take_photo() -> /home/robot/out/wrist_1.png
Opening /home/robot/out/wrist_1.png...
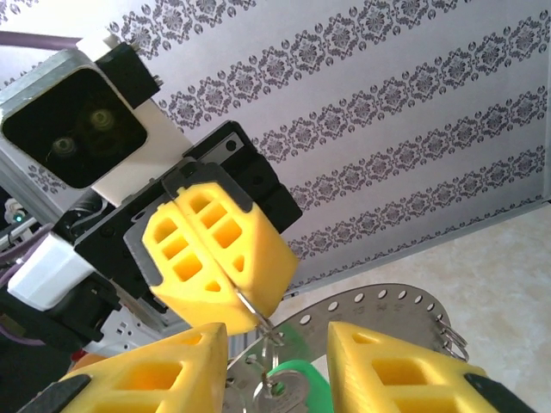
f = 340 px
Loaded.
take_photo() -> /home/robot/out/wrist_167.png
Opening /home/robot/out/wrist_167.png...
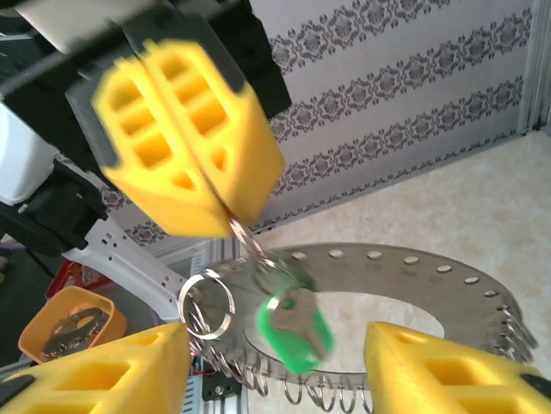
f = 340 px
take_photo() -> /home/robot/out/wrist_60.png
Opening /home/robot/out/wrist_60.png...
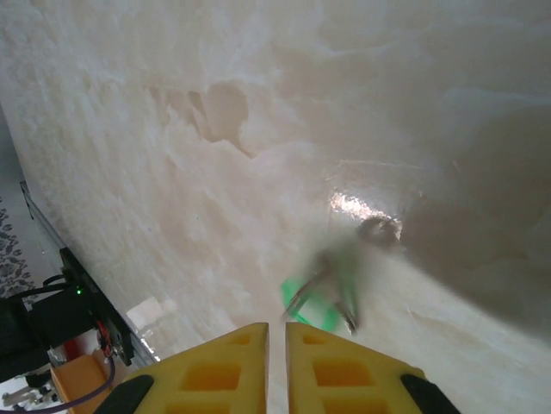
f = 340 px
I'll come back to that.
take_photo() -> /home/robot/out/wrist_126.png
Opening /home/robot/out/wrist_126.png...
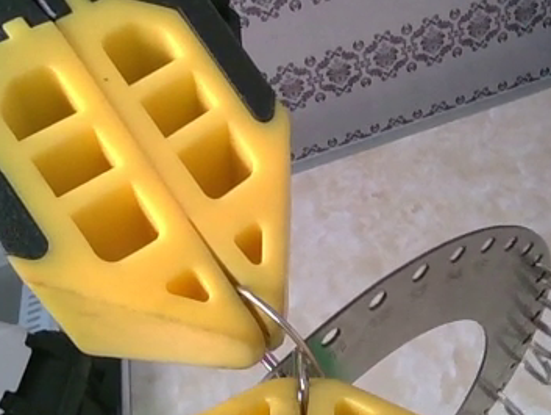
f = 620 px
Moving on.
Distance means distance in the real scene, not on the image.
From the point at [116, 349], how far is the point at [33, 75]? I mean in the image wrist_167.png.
Close to 0.10 metres.
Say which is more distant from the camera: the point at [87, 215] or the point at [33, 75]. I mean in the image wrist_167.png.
The more distant is the point at [87, 215].
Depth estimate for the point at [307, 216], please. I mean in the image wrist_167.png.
Roughly 0.80 metres.
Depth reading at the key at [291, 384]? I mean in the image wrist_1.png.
Close to 0.11 metres.
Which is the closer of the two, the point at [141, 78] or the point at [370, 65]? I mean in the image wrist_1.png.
The point at [141, 78] is in front.
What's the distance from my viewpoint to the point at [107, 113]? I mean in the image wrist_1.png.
Close to 0.14 metres.
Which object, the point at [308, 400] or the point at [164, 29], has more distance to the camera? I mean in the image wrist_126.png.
It's the point at [164, 29].
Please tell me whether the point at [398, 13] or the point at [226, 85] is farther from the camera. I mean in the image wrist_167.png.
Probably the point at [398, 13].
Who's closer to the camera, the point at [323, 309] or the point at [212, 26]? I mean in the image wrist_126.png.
It's the point at [212, 26].
